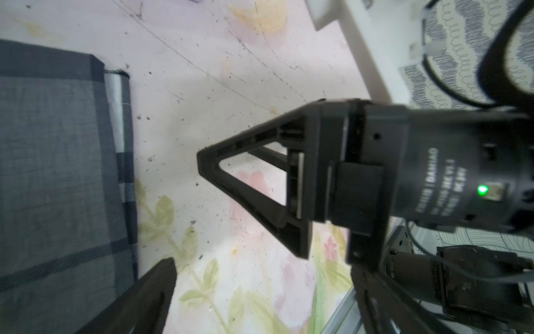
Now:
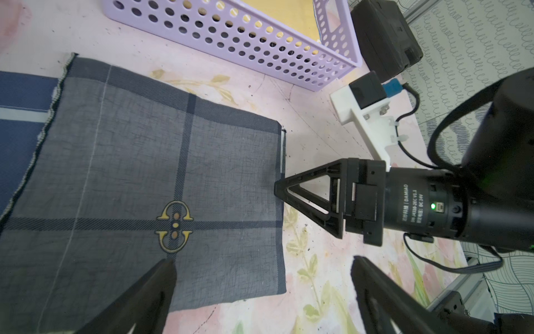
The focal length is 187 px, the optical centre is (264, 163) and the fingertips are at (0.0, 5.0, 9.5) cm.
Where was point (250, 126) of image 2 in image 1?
[5, 72]
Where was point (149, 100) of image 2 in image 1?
out of view
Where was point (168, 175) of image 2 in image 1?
out of view
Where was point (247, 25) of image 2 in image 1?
out of view
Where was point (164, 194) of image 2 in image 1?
out of view
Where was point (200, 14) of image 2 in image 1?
out of view
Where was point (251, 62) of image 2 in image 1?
out of view
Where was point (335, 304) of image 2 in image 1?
[253, 312]
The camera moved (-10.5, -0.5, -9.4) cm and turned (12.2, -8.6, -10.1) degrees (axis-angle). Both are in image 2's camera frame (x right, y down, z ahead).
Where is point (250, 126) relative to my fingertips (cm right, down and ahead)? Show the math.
Same point in image 1: (5, 72)
Lens distortion: small
Corrected for the turn = (5, 72) rotated by (-12.2, 8.6, 10.1) degrees = (101, 96)
Shift in x = 101 - 250 = -149 px
Pixels from centre = 101 - 264 = -163 px
Depth = (focal length × move right - pixels from centre × move ahead) / shift = (187 × (-10.5) - (-163) × (-9.4)) / (-149) = (-1963.5 - 1532.2) / (-149) = -3495.7 / (-149) = 23.5 cm
Right of the camera ≈ -1.7 cm
Down from the camera ≈ -4.2 cm
From the fingertips = (right, down, depth) - fingertips = (-1.7, -4.2, 23.5) - (0.0, 5.0, 9.5) = (-1.7, -9.2, 14.0) cm
Between the fingers? no
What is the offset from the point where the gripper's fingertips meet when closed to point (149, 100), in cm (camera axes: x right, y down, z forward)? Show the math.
Same point in image 1: out of view, so can't triangulate
Depth ≈ 17.9 cm
Right of the camera ≈ -11.0 cm
Down from the camera ≈ -5.6 cm
From the fingertips = (right, down, depth) - fingertips = (-11.0, -5.6, 17.9) - (0.0, 5.0, 9.5) = (-11.0, -10.6, 8.4) cm
Between the fingers? no
